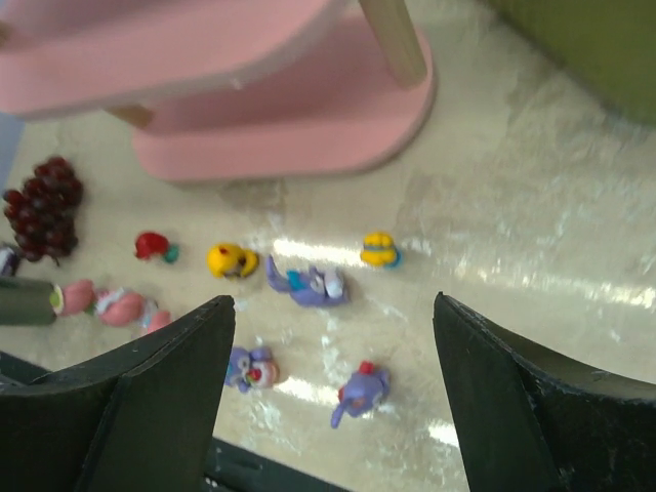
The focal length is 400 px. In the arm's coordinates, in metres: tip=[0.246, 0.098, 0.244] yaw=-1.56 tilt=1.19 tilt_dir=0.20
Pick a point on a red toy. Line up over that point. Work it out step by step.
Red toy: at (151, 245)
Going straight down, the gripper lands at: (445, 338)
Error right in the image ≈ -0.310 m
Error up in the image ≈ 0.106 m
Image right, in the arm's axes = (cos(yaw), sin(yaw)) = (cos(-1.56), sin(-1.56)) = (0.011, -1.000)
Image up, in the arm's axes = (-sin(yaw), cos(yaw)) = (1.000, 0.011)
Move = error right × image right + error up × image up = -0.310 × (0.011, -1.000) + 0.106 × (1.000, 0.011) = (0.103, 0.311) m
Target = tip + move = (0.246, 0.098) + (0.103, 0.311) = (0.349, 0.409) m
Length of the move = √(0.103² + 0.311²) = 0.328 m
Lined up before the move (within 0.02 m)? 0.328 ≥ 0.02, so no
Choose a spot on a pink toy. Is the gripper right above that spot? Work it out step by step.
Pink toy: at (121, 306)
Going straight down, the gripper lands at: (445, 338)
Error right in the image ≈ -0.342 m
Error up in the image ≈ 0.038 m
Image right, in the arm's axes = (cos(yaw), sin(yaw)) = (cos(-1.56), sin(-1.56)) = (0.011, -1.000)
Image up, in the arm's axes = (-sin(yaw), cos(yaw)) = (1.000, 0.011)
Move = error right × image right + error up × image up = -0.342 × (0.011, -1.000) + 0.038 × (1.000, 0.011) = (0.034, 0.342) m
Target = tip + move = (0.246, 0.098) + (0.034, 0.342) = (0.280, 0.440) m
Length of the move = √(0.034² + 0.342²) = 0.344 m
Lined up (within 0.02 m)? 0.344 ≥ 0.02, so no
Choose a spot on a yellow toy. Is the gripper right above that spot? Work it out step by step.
Yellow toy: at (231, 261)
Going straight down, the gripper lands at: (445, 338)
Error right in the image ≈ -0.194 m
Error up in the image ≈ 0.075 m
Image right, in the arm's axes = (cos(yaw), sin(yaw)) = (cos(-1.56), sin(-1.56)) = (0.011, -1.000)
Image up, in the arm's axes = (-sin(yaw), cos(yaw)) = (1.000, 0.011)
Move = error right × image right + error up × image up = -0.194 × (0.011, -1.000) + 0.075 × (1.000, 0.011) = (0.073, 0.195) m
Target = tip + move = (0.246, 0.098) + (0.073, 0.195) = (0.319, 0.293) m
Length of the move = √(0.073² + 0.195²) = 0.208 m
Lined up (within 0.02 m)? 0.208 ≥ 0.02, so no
